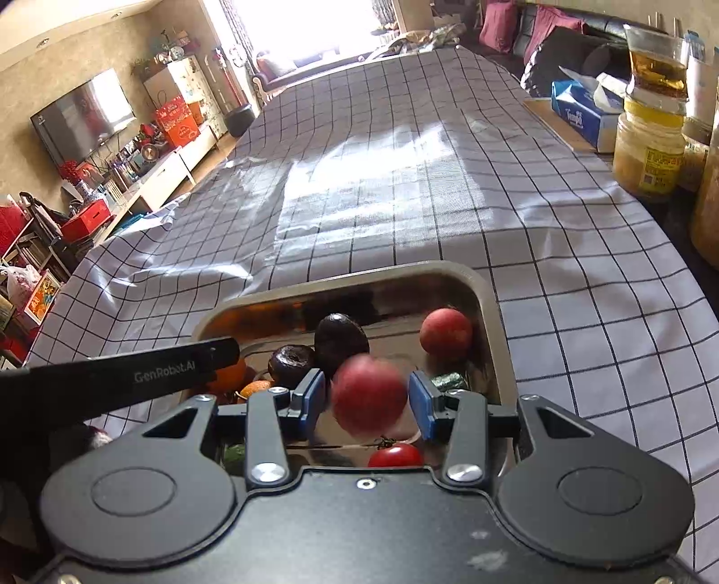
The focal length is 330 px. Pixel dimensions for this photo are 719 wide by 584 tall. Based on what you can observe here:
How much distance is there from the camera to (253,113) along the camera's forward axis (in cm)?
336.5

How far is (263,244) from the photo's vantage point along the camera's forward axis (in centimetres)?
37.3

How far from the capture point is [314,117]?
62.6 cm

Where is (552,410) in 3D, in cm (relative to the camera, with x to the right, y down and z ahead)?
(4.7, 3.0, 7.3)

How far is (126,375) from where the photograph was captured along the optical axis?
9.1 centimetres

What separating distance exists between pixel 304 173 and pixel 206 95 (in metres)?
4.035

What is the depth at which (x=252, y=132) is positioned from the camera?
665 mm

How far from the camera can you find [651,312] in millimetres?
198

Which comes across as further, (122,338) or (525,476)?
(122,338)

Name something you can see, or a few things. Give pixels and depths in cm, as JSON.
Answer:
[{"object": "avocado", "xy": [339, 339], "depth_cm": 23.2}, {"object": "cherry tomato", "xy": [396, 456], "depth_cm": 17.0}, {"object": "dark fruit", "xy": [292, 362], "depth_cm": 22.8}, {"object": "blurred red fruit", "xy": [369, 395], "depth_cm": 11.9}, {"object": "tray", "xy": [490, 315], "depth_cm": 20.9}]

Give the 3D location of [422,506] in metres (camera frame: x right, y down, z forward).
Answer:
(0.009, 0.036, 0.048)

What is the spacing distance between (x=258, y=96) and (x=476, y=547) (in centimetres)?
463.7

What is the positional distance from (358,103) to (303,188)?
305 millimetres

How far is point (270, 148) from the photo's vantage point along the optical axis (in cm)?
61.6

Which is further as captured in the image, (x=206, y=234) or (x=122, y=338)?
(x=206, y=234)

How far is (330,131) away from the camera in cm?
58.5

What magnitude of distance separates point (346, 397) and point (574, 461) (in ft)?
0.277

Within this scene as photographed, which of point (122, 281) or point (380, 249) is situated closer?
point (380, 249)
